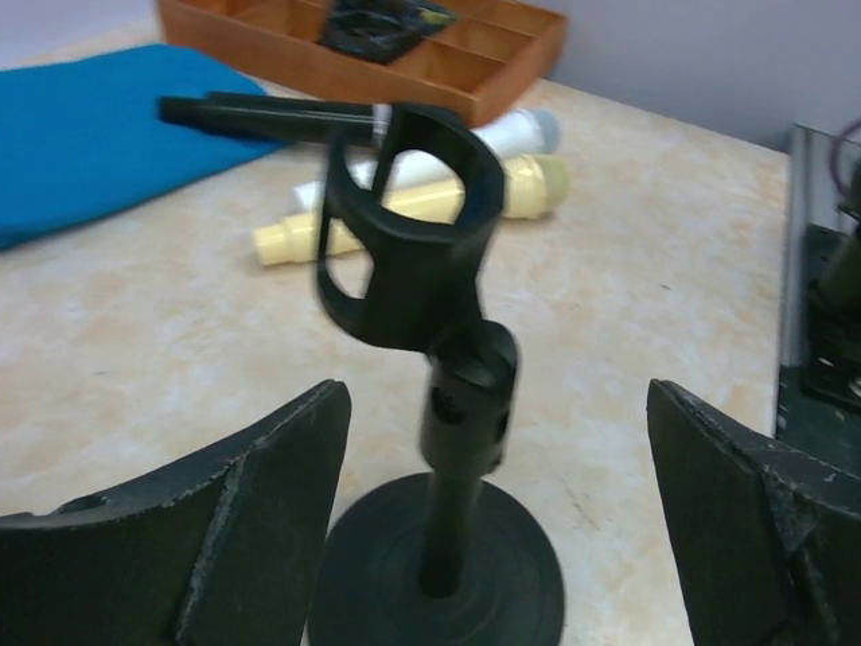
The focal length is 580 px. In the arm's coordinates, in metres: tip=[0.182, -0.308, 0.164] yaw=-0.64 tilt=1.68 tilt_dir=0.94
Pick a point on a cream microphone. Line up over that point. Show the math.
Cream microphone: pixel (429, 202)
Where the gripper would land: (495, 402)
Error right in the picture ~ -0.037 m
Error up in the picture ~ 0.264 m
Picture right, in the arm's axes = (cos(yaw), sin(yaw)) = (cos(-0.64), sin(-0.64)) = (0.802, -0.597)
Picture up, in the arm's axes = (-sin(yaw), cos(yaw)) = (0.597, 0.802)
Move = error right * picture right + error up * picture up = -0.037 * (0.802, -0.597) + 0.264 * (0.597, 0.802) = (0.128, 0.234) m
New position = tip + move = (0.182, -0.308) + (0.128, 0.234) = (0.310, -0.074) m
Distance to move = sqrt(0.128**2 + 0.234**2) = 0.267 m
Lined up to begin with (within 0.02 m)? 0.267 >= 0.02, so no
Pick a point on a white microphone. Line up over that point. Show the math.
White microphone: pixel (523, 133)
Where the gripper would land: (495, 402)
Error right in the picture ~ 0.031 m
Error up in the picture ~ 0.358 m
Picture right, in the arm's axes = (cos(yaw), sin(yaw)) = (cos(-0.64), sin(-0.64)) = (0.802, -0.597)
Picture up, in the arm's axes = (-sin(yaw), cos(yaw)) = (0.597, 0.802)
Move = error right * picture right + error up * picture up = 0.031 * (0.802, -0.597) + 0.358 * (0.597, 0.802) = (0.239, 0.269) m
New position = tip + move = (0.182, -0.308) + (0.239, 0.269) = (0.421, -0.039) m
Distance to move = sqrt(0.239**2 + 0.269**2) = 0.360 m
Lined up to begin with (within 0.02 m)? 0.360 >= 0.02, so no
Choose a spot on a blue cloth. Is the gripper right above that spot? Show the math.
Blue cloth: pixel (49, 148)
Where the gripper would land: (495, 402)
Error right in the picture ~ -0.309 m
Error up in the picture ~ 0.284 m
Picture right, in the arm's axes = (cos(yaw), sin(yaw)) = (cos(-0.64), sin(-0.64)) = (0.802, -0.597)
Picture up, in the arm's axes = (-sin(yaw), cos(yaw)) = (0.597, 0.802)
Move = error right * picture right + error up * picture up = -0.309 * (0.802, -0.597) + 0.284 * (0.597, 0.802) = (-0.078, 0.412) m
New position = tip + move = (0.182, -0.308) + (-0.078, 0.412) = (0.104, 0.104) m
Distance to move = sqrt((-0.078)**2 + 0.412**2) = 0.419 m
Lined up (within 0.02 m)? 0.419 >= 0.02, so no
